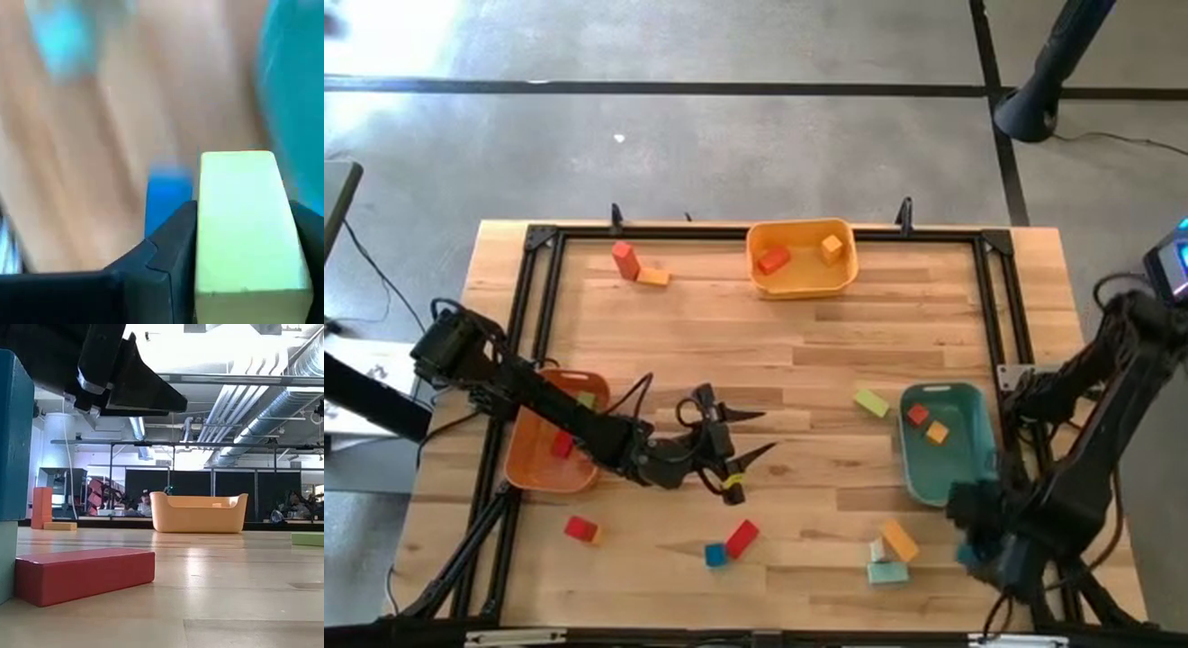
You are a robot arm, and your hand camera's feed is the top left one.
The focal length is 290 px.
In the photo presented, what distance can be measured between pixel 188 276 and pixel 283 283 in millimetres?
25

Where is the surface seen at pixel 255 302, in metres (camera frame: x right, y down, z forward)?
(0.022, 0.034, 0.067)

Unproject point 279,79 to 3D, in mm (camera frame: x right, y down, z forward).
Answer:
(78, -55, 183)

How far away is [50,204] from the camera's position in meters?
0.23

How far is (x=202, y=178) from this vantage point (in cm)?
10.1

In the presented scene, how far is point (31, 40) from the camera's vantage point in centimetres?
20.7

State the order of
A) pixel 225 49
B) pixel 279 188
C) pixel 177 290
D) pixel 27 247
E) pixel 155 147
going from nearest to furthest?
pixel 177 290 → pixel 279 188 → pixel 225 49 → pixel 155 147 → pixel 27 247

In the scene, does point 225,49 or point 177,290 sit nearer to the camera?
point 177,290

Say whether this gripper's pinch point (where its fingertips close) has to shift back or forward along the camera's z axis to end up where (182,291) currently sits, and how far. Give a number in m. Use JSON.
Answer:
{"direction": "back", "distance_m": 0.033}

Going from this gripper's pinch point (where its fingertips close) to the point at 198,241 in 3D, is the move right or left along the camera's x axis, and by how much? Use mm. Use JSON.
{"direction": "left", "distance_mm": 21}

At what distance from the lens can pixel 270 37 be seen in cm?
18.0

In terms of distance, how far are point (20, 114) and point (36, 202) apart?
2.49 inches

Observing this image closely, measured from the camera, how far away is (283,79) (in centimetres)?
18.3

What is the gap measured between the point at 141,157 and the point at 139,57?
2.66 inches

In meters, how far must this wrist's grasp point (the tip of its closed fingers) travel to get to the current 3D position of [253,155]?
0.02

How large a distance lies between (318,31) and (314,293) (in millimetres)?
169

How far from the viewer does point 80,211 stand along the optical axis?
0.23 meters

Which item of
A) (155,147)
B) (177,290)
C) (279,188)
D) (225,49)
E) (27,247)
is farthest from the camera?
(27,247)

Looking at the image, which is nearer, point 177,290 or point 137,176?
point 177,290

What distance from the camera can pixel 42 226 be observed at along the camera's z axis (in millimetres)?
236

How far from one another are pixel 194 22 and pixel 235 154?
11.7 cm

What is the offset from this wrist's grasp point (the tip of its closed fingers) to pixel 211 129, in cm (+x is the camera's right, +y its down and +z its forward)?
(0.3, -4.1, 9.5)

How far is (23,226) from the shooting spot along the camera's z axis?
23.8 cm

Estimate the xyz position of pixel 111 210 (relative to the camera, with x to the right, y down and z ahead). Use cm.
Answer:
(-3.6, 3.5, 22.5)

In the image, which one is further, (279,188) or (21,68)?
(21,68)

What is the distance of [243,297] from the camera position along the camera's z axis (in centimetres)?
6.7

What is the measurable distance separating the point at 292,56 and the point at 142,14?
3.96 inches
